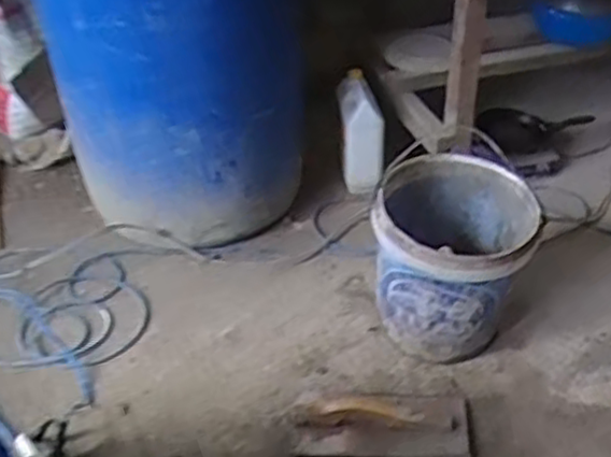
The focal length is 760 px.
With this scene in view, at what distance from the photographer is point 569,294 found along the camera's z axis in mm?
1692

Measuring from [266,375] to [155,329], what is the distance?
0.887 ft

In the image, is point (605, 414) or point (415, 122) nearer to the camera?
point (605, 414)

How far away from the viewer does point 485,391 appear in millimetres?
1478

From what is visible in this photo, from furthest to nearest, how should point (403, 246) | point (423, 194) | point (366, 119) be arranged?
point (366, 119)
point (423, 194)
point (403, 246)

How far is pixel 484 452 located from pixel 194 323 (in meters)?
0.66

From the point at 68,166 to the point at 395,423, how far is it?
1.16 meters

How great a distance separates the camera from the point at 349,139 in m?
2.01

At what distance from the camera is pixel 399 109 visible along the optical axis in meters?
1.97

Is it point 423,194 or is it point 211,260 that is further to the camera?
point 211,260

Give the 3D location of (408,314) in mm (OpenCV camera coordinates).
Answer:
(199, 166, 1450)

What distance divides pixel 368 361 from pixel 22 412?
0.68 metres

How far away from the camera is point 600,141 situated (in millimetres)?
2290

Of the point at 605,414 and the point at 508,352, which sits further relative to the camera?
the point at 508,352

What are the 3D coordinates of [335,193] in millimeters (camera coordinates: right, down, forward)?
(82, -97, 2073)

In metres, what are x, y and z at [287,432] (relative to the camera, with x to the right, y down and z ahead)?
(-0.032, 0.373, 1.372)

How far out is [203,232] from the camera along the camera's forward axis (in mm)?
1800

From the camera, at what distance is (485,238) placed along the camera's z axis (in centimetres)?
159.6

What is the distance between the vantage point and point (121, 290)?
1.67 metres

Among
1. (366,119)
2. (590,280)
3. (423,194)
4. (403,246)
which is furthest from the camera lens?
(366,119)

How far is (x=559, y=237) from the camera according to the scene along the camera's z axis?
1850 mm

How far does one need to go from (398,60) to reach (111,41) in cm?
83.8

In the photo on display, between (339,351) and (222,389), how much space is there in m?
0.26
